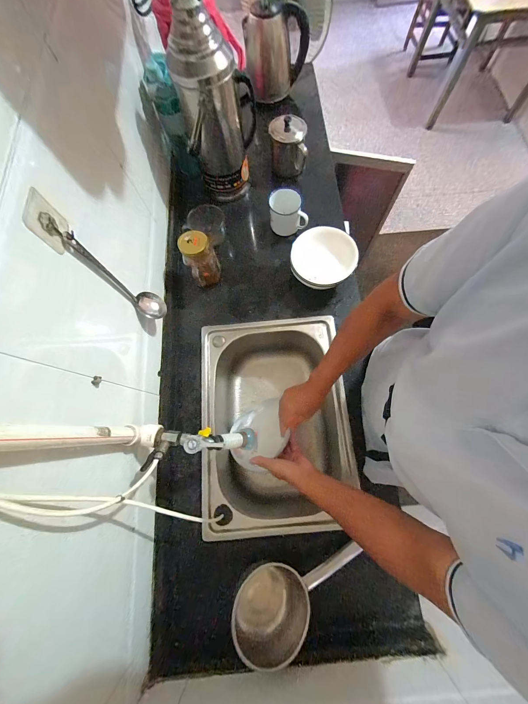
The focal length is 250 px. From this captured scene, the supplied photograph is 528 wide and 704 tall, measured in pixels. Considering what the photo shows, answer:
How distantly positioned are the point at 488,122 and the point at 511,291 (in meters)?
2.403

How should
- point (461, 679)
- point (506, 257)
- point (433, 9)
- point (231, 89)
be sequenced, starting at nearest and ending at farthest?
1. point (506, 257)
2. point (461, 679)
3. point (231, 89)
4. point (433, 9)

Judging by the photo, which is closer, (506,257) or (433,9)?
(506,257)

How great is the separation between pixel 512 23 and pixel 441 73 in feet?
2.103

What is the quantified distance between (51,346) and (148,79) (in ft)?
2.203

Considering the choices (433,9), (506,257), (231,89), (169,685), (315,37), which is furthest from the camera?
(433,9)

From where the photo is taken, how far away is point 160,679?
42.2 cm

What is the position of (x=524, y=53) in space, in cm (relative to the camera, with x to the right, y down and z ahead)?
(136.6, -155.0, 128.7)

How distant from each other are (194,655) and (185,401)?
1.535ft

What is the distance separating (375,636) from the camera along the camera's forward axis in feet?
1.462

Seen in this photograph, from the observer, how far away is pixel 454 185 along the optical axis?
60.64 inches

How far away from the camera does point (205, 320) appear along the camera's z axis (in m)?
0.694

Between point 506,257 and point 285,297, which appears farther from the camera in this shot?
point 285,297

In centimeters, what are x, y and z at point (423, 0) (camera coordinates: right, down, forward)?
(92.2, -200.9, 145.6)

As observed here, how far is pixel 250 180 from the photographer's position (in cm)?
77.2

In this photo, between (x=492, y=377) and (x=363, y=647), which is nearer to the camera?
(x=492, y=377)

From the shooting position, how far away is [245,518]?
1.788 ft

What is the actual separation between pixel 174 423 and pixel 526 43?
7.946ft

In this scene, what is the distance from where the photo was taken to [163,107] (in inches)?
26.94

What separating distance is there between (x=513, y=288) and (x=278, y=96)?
3.557ft

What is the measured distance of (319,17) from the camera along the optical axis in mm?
1107

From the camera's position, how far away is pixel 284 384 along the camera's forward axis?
0.799m

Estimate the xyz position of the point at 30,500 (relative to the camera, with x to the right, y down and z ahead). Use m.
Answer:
(-0.238, 0.153, 0.265)
